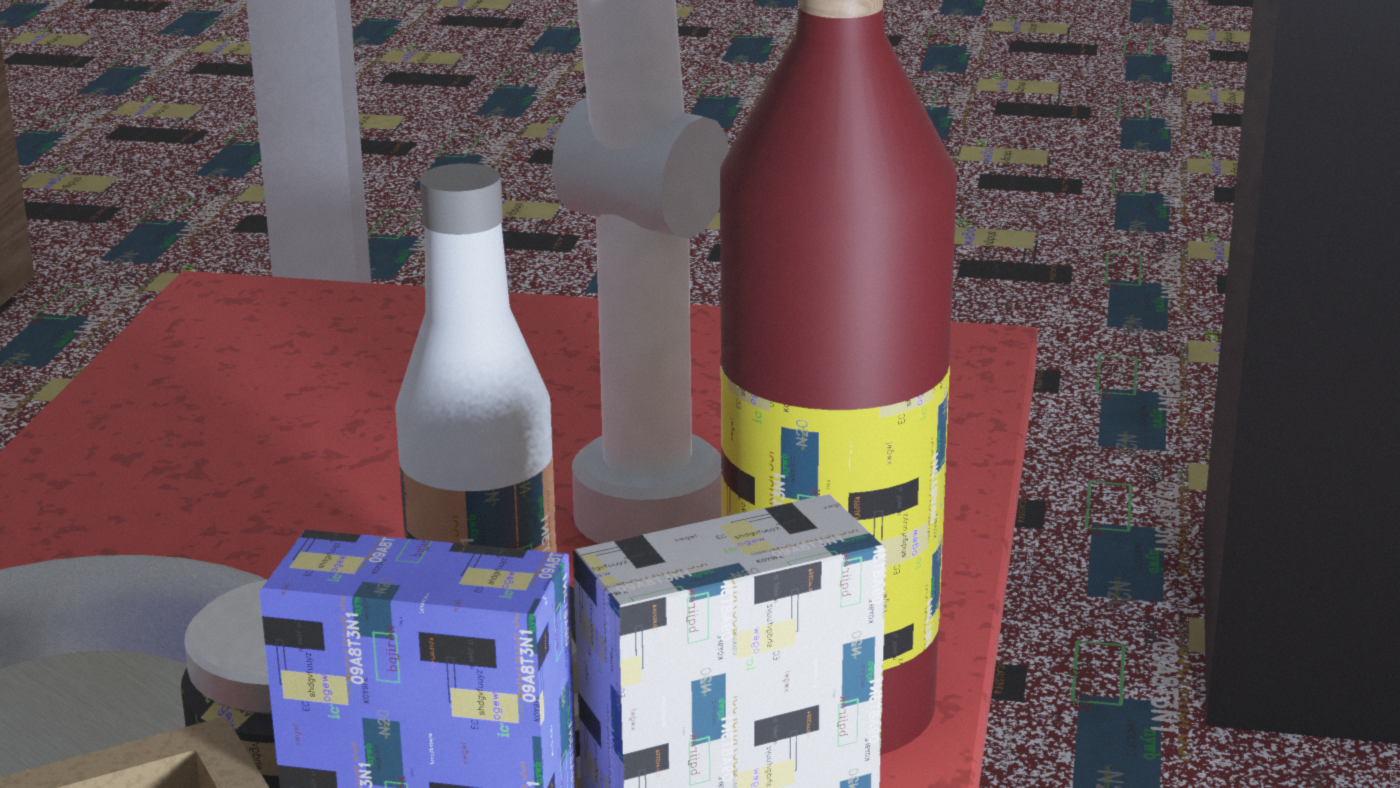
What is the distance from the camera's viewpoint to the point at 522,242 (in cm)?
306.2

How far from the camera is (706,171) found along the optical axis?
3.343 ft

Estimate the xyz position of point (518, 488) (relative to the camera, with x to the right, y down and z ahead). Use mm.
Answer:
(-70, 36, 896)

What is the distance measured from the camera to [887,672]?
2.997 feet

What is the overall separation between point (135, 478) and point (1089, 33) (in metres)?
2.959

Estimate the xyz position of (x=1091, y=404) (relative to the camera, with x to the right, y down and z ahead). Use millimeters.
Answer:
(438, 12, 2607)

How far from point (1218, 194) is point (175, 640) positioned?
242.1cm

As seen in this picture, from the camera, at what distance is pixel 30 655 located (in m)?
0.993

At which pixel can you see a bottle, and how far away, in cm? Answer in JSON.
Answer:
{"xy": [844, 318], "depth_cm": 84.3}

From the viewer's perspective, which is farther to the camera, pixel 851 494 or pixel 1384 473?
pixel 1384 473

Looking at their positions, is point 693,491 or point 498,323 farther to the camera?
point 693,491

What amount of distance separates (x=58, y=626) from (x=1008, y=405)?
495 mm

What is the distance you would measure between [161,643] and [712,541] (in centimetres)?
37.4

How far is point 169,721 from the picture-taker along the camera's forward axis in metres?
0.948

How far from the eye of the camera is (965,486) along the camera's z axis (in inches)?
44.69

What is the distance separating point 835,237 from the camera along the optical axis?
2.721 feet

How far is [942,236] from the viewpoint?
85.1 centimetres

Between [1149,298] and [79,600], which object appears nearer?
[79,600]
